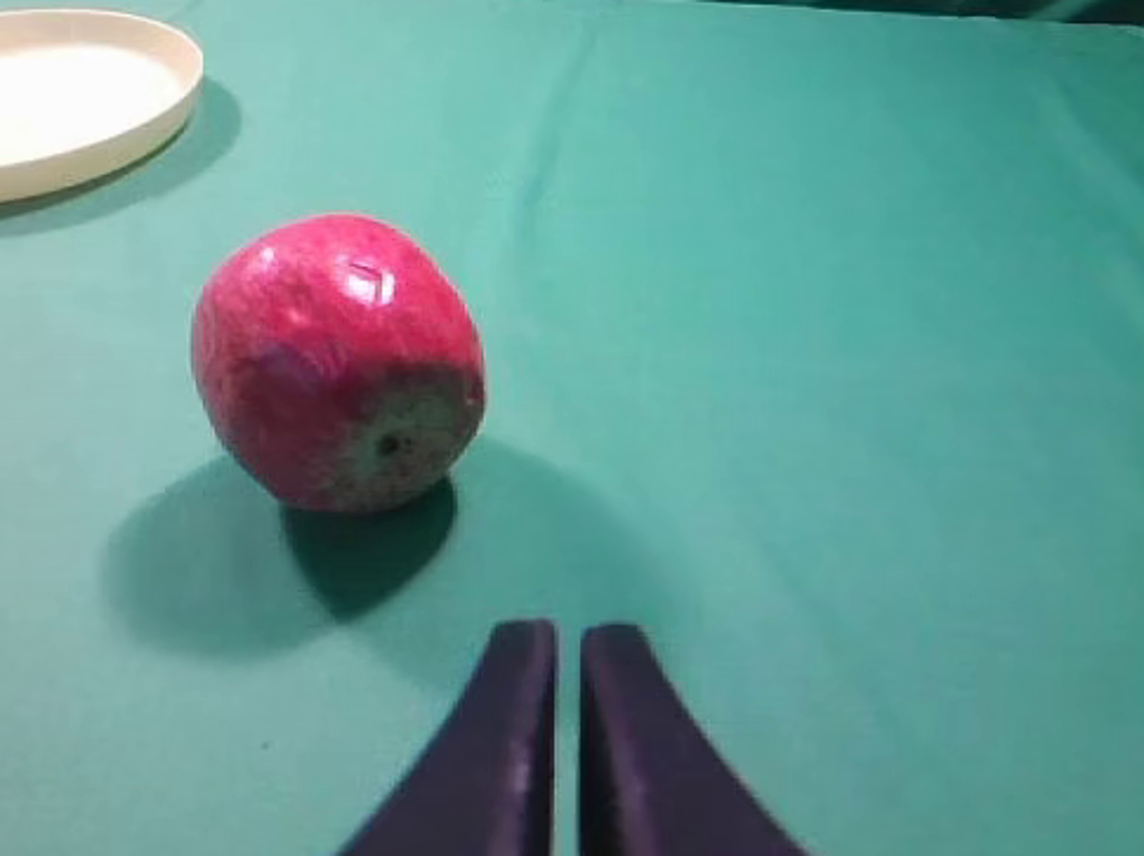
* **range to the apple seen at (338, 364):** 11 inches.
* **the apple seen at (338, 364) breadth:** 3 inches.
